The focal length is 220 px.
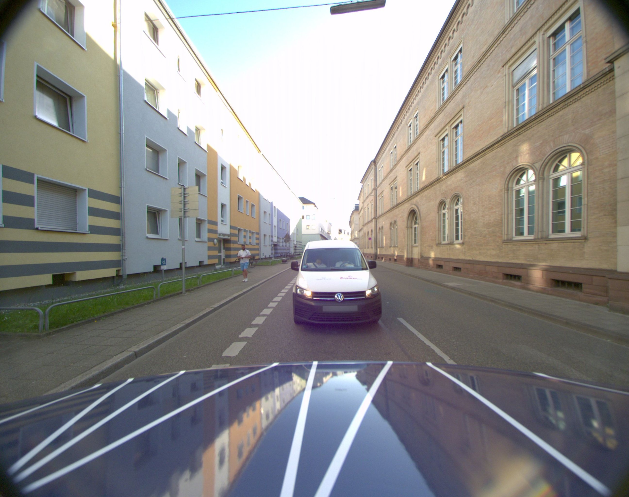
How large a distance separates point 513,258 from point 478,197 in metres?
3.32

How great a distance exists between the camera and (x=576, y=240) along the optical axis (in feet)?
21.0

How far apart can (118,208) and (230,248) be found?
364 inches

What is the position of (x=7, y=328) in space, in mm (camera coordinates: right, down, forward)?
(-5664, 1431, 4064)

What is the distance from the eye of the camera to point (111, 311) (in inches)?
206

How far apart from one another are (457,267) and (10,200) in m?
16.2

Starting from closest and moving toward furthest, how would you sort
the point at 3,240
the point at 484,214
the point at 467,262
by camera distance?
the point at 3,240 < the point at 484,214 < the point at 467,262

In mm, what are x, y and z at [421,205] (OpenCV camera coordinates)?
(7915, -3390, 16588)

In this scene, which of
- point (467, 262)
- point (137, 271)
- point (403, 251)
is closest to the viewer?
point (137, 271)

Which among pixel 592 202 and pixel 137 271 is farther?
pixel 137 271

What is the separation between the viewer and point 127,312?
212 inches

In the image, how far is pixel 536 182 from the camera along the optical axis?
24.5 ft

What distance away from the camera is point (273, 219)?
29.0m

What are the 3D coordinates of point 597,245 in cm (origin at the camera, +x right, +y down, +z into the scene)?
(734, -14, 576)

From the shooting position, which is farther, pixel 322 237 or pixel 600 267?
pixel 322 237

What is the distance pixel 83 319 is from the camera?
15.3 feet

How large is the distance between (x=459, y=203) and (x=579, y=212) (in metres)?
6.11

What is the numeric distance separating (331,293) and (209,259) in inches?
472

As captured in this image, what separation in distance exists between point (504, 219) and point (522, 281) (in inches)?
98.1

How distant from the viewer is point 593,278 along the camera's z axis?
5.78 m

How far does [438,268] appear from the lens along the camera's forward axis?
1407 cm

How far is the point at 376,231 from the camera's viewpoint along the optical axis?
31134mm

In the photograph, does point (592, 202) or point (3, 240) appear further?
point (592, 202)
